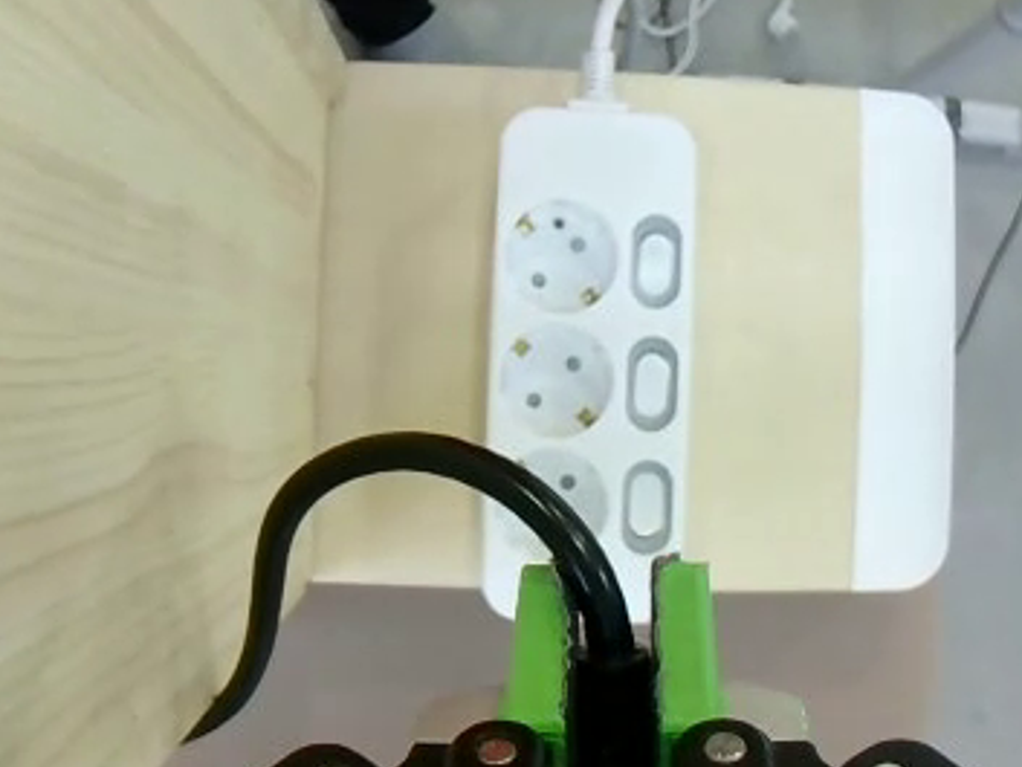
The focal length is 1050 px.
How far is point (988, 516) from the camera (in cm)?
138.7
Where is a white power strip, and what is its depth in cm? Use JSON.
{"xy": [594, 212], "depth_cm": 35.4}
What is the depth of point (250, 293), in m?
0.274
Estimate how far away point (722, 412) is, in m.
0.396
